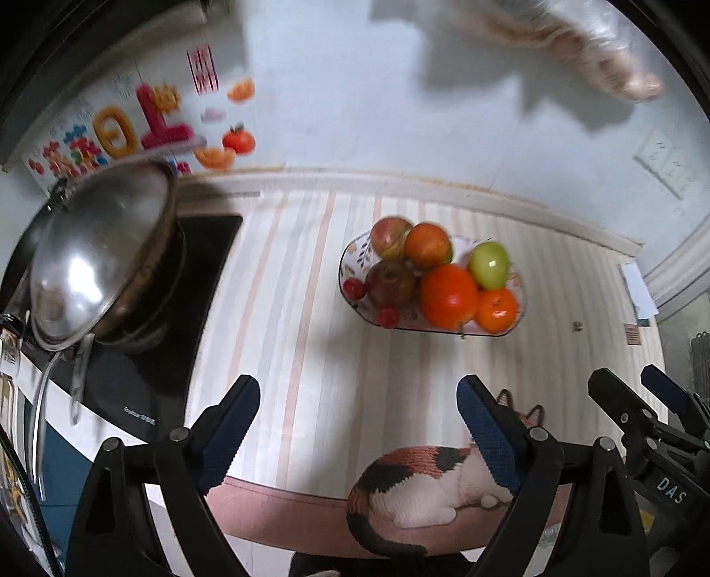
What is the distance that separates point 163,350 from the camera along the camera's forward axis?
1.067 ft

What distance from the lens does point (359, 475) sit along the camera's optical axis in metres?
0.28

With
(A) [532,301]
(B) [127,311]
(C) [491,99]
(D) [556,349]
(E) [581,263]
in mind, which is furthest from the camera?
(E) [581,263]

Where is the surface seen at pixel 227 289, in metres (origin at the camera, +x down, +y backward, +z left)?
(-0.018, -0.379, 0.196)

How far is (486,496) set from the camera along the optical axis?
0.26 metres

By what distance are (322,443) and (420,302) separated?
208mm

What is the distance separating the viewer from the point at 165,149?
363mm

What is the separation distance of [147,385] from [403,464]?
0.37 m

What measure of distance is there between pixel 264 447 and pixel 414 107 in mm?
494

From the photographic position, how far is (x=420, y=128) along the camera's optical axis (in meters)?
0.34

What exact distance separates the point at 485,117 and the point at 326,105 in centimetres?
23.3

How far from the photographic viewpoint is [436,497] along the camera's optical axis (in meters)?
0.26

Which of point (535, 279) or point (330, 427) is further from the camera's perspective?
point (535, 279)

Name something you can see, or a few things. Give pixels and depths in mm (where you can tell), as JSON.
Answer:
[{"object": "shiny steel wok", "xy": [102, 258]}, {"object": "black cooktop", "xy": [187, 311], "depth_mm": 354}]

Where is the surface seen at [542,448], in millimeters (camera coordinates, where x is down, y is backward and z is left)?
(45, -60, -57)

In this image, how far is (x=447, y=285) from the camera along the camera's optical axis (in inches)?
11.99

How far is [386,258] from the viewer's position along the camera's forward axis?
1.156 feet

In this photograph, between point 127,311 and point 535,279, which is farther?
point 535,279
